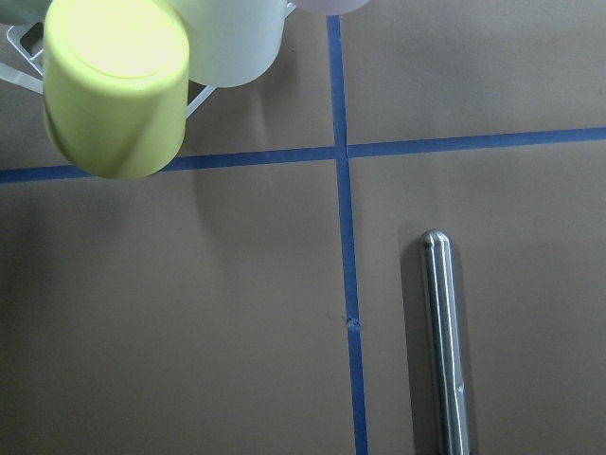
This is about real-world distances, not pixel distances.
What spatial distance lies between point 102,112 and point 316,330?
8.79 inches

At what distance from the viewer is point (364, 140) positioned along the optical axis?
1.102 feet

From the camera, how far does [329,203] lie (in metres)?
0.338

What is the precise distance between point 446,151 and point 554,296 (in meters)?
0.144

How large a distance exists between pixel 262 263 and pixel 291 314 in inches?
1.77

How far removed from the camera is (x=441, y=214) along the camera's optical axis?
341 mm

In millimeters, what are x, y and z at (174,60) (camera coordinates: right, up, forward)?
(-55, 73, 189)

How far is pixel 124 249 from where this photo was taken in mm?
336

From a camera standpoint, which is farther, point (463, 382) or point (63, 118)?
point (463, 382)

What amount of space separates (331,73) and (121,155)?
17.8cm

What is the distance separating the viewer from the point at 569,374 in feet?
1.153

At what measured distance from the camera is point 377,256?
13.45 inches

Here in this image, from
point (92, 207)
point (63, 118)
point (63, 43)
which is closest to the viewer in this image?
point (63, 43)

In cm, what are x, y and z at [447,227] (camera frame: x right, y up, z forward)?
(11.2, 0.2, 34.2)

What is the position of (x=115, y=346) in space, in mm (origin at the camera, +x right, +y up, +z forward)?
(-145, -90, 340)

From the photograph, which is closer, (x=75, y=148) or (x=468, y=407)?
(x=75, y=148)

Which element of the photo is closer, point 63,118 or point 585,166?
point 63,118

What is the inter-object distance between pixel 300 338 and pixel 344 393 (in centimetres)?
5.6

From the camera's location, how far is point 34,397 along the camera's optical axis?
340 millimetres

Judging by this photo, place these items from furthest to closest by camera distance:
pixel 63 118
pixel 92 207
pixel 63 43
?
pixel 92 207
pixel 63 118
pixel 63 43

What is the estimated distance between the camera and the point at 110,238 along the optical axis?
0.335 metres

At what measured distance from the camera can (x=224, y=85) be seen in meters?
0.249

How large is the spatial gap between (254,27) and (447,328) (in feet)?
0.808
